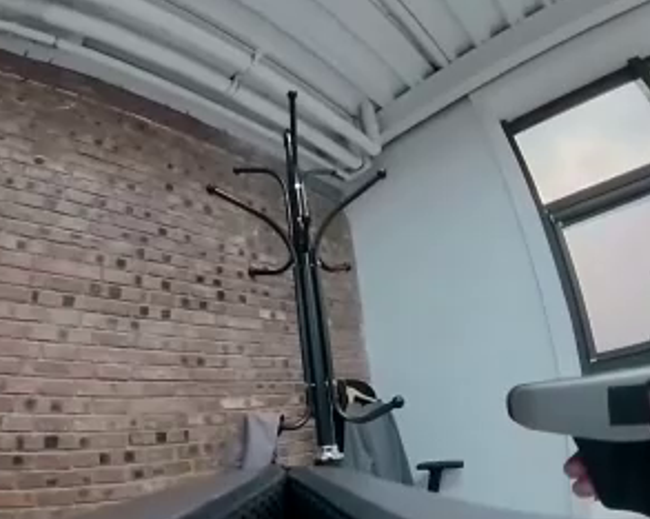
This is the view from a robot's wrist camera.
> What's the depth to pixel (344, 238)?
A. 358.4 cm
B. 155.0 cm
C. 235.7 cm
C. 235.7 cm
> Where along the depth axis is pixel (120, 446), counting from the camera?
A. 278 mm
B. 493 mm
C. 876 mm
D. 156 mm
C. 876 mm
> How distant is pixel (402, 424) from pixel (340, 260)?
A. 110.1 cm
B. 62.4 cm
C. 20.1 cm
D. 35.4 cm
A. 110.1 cm
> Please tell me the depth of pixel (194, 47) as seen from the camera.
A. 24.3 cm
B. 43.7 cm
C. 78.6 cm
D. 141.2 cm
D. 141.2 cm
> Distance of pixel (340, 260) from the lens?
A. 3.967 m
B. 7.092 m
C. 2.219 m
C. 2.219 m
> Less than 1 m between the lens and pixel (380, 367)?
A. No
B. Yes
A. No
